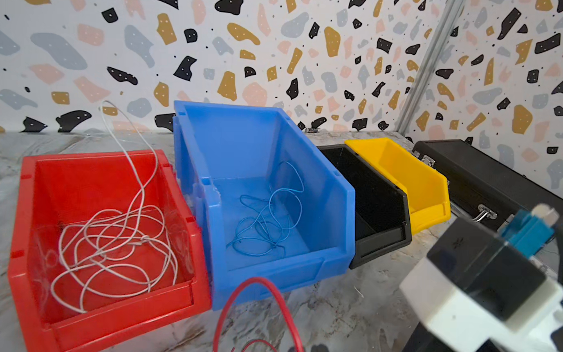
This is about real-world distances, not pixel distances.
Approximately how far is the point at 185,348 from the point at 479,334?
0.230 metres

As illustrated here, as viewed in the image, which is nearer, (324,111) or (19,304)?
(19,304)

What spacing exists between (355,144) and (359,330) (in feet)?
0.986

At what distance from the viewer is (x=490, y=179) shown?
51.0cm

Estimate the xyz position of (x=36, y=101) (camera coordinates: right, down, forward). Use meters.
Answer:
(-0.356, -0.099, 0.453)

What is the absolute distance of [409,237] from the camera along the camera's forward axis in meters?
0.361

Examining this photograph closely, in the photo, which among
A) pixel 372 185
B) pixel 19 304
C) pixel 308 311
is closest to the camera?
pixel 19 304

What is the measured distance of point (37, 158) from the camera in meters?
0.283

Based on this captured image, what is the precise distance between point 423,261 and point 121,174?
12.43 inches

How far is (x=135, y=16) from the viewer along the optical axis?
0.460 m

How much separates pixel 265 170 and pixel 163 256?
206 millimetres

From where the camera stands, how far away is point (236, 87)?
0.586m

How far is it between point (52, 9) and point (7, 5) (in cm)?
4.3

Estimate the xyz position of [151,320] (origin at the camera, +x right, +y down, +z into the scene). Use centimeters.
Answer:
(-10.3, 11.0, 22.2)

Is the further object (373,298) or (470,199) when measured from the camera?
(470,199)

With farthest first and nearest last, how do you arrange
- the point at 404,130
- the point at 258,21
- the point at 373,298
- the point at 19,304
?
the point at 404,130 > the point at 258,21 > the point at 373,298 > the point at 19,304

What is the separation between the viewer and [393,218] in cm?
37.9

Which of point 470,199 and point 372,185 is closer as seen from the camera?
point 372,185

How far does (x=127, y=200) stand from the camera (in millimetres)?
340

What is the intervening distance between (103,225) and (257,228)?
0.173 meters

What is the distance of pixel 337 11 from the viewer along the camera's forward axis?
0.598 m

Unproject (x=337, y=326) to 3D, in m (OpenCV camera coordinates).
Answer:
(0.060, 0.151, 0.275)

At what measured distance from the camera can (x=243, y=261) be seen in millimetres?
322
